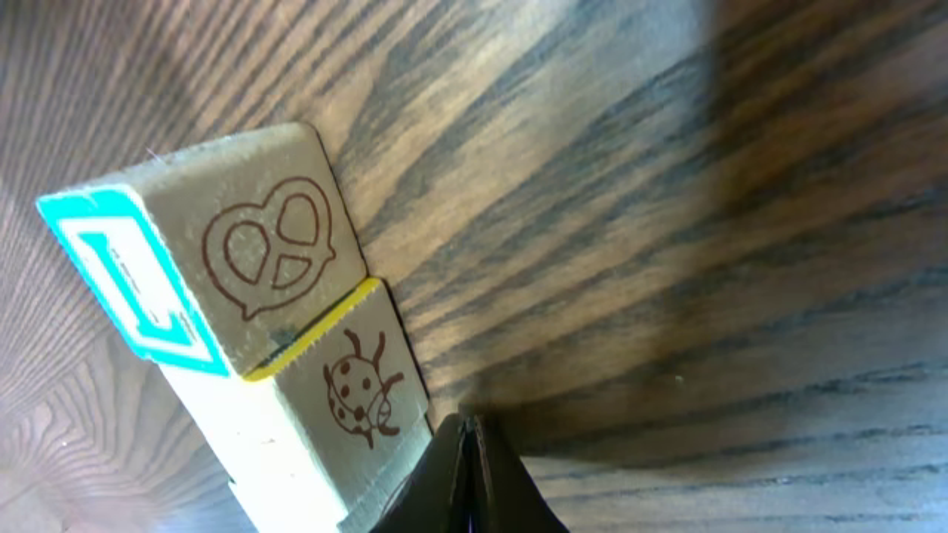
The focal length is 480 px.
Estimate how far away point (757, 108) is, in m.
0.048
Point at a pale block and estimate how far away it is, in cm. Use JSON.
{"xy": [205, 236], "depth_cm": 6.2}
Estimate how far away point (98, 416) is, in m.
0.245
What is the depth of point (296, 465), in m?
0.077
